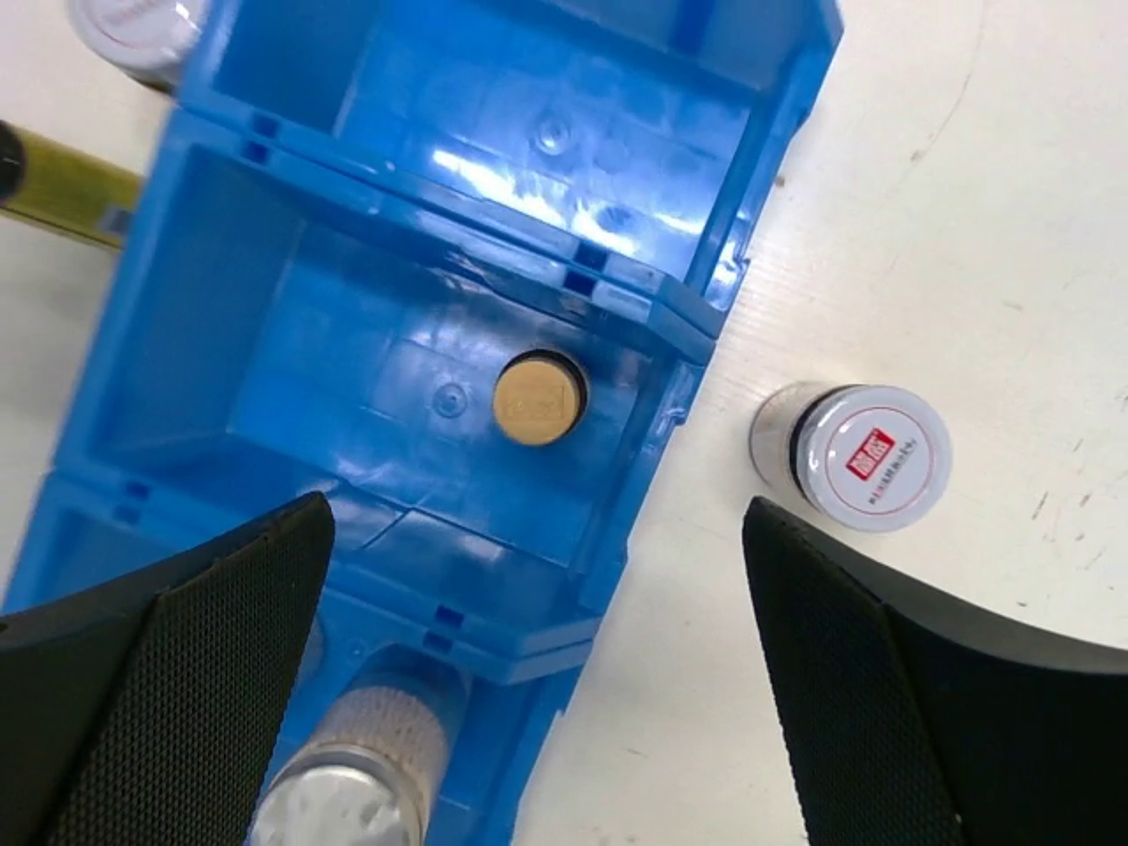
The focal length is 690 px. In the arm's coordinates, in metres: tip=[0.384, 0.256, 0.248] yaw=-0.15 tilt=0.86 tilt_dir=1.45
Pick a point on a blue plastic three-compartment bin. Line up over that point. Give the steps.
Blue plastic three-compartment bin: pixel (406, 194)
Where the gripper would land: (567, 451)
Gap right in the image: about -0.058 m
Gap up in the image: about 0.103 m
Image right, in the arm's axes = (cos(yaw), sin(yaw)) = (cos(-0.15), sin(-0.15)) = (0.989, -0.149)
Image up, in the arm's axes = (-sin(yaw), cos(yaw)) = (0.149, 0.989)
Move = gap right * image right + gap up * image up = -0.058 * (0.989, -0.149) + 0.103 * (0.149, 0.989) = (-0.042, 0.111) m
New position = tip + move = (0.384, 0.256) + (-0.042, 0.111) = (0.342, 0.367) m
Length of the move = sqrt((-0.042)^2 + 0.111^2) = 0.119 m
Already lined up (within 0.02 m)? 0.119 >= 0.02, so no
